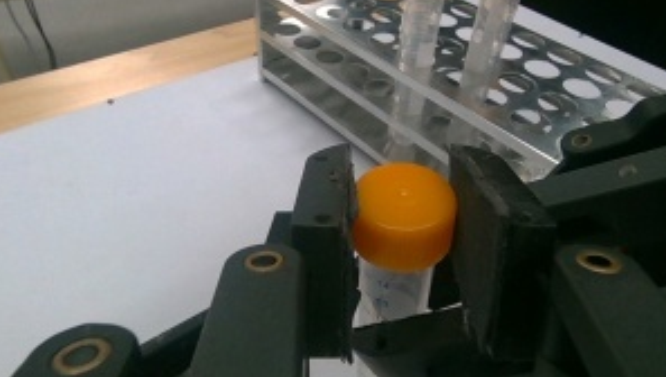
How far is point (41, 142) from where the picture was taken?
307mm

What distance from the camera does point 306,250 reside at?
0.08 m

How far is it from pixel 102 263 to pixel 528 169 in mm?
207

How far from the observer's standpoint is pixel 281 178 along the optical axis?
0.952 ft

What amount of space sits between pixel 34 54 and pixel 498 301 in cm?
173.3

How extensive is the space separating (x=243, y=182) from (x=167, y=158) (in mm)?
52

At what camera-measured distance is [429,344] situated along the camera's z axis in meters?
0.10

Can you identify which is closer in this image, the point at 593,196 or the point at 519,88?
the point at 593,196

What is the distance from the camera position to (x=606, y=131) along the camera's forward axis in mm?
119

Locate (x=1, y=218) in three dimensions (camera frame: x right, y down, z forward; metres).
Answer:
(-0.174, 0.016, 0.261)

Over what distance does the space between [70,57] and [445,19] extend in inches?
69.25

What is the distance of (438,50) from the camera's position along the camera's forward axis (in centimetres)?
26.1

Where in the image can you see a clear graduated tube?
(384, 299)

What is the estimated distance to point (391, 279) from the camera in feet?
0.32

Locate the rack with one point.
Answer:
[324, 46]

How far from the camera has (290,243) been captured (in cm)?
8.4

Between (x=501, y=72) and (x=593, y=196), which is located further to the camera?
(x=501, y=72)

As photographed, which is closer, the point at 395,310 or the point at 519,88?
the point at 395,310

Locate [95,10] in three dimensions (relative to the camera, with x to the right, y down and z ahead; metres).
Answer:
(-0.965, -0.726, 1.991)
